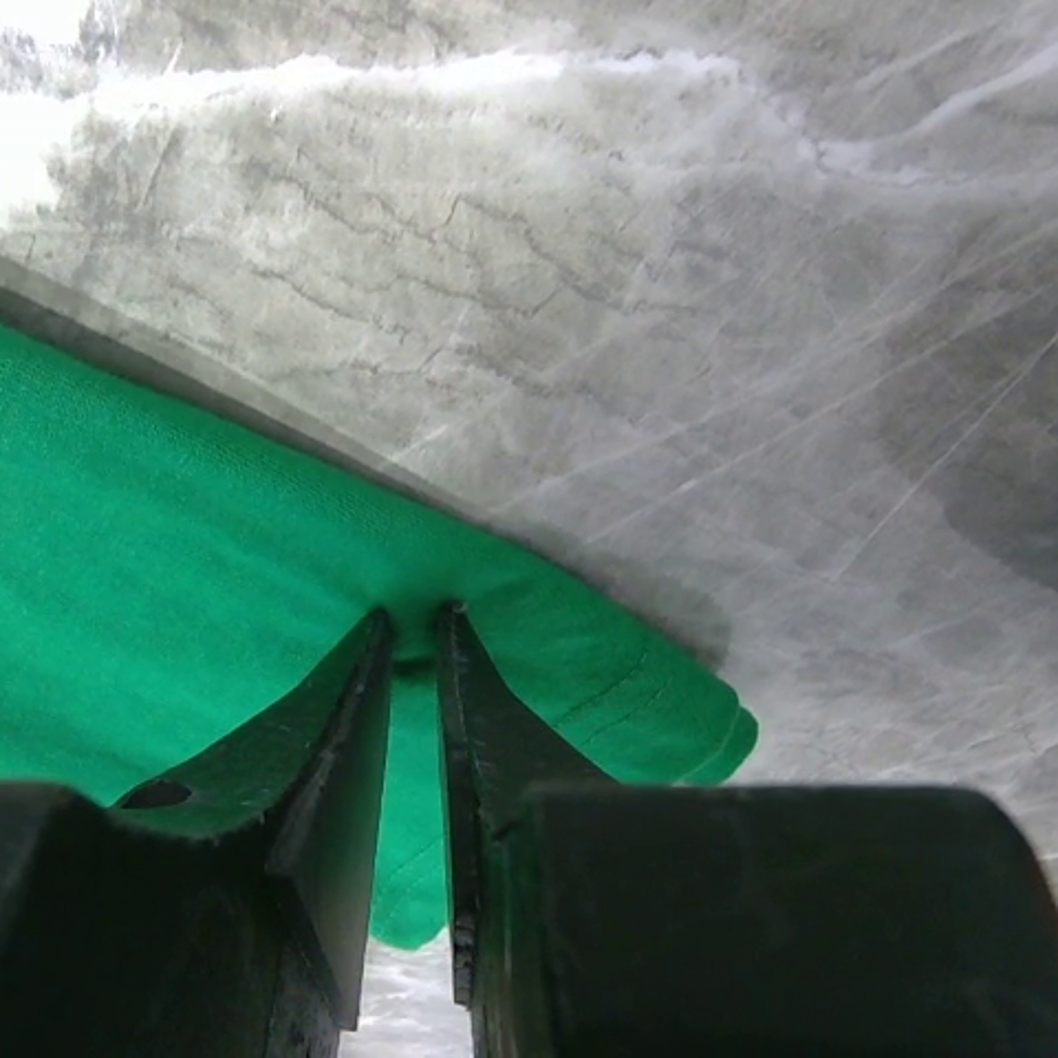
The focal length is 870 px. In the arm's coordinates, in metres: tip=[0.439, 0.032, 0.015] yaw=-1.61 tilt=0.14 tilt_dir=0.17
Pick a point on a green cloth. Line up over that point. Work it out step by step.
Green cloth: at (7, 560)
Where the gripper would land: (412, 632)
Offset right in the picture ≈ -0.064 m
Offset up in the picture ≈ 0.018 m
Picture right, in the arm's axes = (cos(yaw), sin(yaw)) = (cos(-1.61), sin(-1.61)) = (-0.039, -0.999)
Picture up, in the arm's axes = (-sin(yaw), cos(yaw)) = (0.999, -0.039)
Move = offset right · picture right + offset up · picture up = -0.064 · (-0.039, -0.999) + 0.018 · (0.999, -0.039) = (0.020, 0.063) m
Goal = tip + move = (0.439, 0.032) + (0.020, 0.063) = (0.459, 0.095) m
Length of the move = √(0.020² + 0.063²) = 0.066 m
Lined up before the move (within 0.02 m)? 0.066 ≥ 0.02, so no
